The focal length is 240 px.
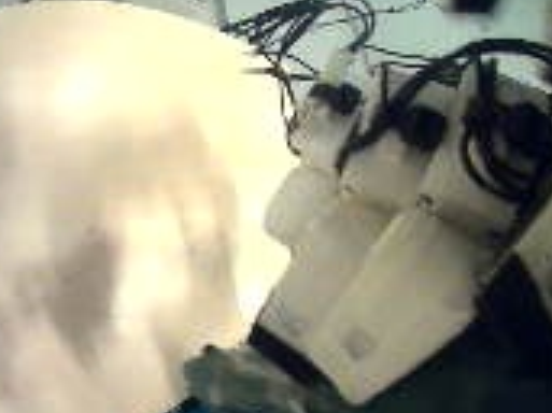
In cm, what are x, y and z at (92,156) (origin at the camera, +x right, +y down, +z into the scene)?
(-25.9, -9.0, 30.5)

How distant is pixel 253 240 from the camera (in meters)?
0.533

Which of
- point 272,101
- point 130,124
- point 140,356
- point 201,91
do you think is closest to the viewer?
point 140,356

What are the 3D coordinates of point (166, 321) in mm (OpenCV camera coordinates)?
(-178, 173, 331)

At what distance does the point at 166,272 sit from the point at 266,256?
254 millimetres

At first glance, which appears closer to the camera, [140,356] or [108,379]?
[108,379]

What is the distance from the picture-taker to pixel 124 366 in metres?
0.257

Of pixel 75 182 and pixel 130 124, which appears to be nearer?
pixel 75 182

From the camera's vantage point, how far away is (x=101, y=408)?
0.678 ft

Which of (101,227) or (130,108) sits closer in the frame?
(101,227)

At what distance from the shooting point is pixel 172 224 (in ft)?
1.271

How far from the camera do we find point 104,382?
0.227 metres

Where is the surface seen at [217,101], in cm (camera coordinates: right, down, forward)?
(-12.4, -23.7, 53.3)

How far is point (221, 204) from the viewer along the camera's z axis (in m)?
0.482

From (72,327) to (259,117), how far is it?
0.602 m

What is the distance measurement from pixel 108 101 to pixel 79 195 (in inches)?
6.36

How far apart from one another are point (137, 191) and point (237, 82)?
395 millimetres

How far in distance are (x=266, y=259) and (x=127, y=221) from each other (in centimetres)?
32.0

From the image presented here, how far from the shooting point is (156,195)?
14.83 inches

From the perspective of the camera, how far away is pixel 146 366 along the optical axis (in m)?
0.282

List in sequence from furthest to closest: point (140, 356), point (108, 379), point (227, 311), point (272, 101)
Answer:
point (272, 101)
point (227, 311)
point (140, 356)
point (108, 379)

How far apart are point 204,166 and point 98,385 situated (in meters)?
0.413

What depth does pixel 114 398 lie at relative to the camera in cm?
22.6
